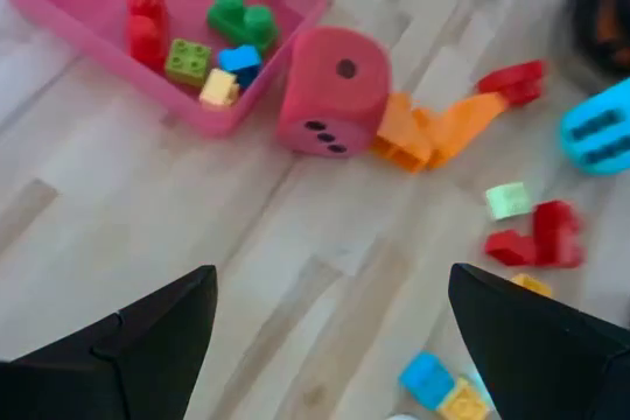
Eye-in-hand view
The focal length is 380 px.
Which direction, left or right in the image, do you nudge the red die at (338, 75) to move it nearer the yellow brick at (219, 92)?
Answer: left
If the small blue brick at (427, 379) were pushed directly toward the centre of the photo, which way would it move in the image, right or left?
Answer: left
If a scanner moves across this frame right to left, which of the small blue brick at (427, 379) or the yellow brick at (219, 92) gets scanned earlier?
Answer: the small blue brick
